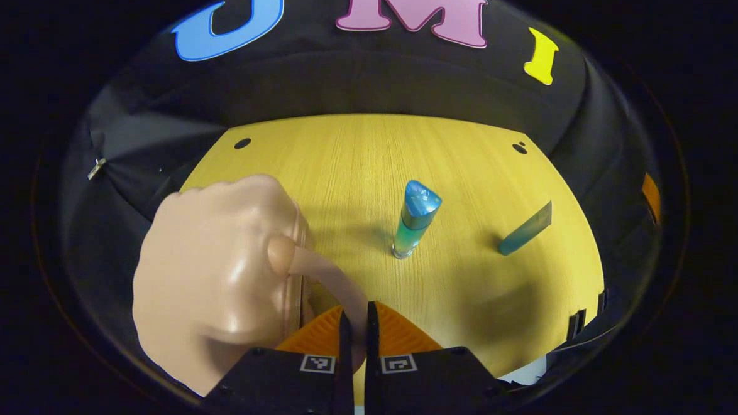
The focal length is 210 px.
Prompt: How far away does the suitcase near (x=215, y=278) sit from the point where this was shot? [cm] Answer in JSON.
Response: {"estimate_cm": 9.5}

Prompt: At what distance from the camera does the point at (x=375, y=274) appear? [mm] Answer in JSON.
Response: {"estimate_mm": 278}

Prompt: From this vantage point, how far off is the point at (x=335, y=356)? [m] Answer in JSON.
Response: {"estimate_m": 0.067}

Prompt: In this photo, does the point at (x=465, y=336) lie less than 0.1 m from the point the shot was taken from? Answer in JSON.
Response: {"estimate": false}

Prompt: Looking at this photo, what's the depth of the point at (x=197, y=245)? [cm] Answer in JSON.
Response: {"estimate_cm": 10.6}

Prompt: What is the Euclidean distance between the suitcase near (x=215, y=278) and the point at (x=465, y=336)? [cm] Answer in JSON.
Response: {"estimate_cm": 30.4}

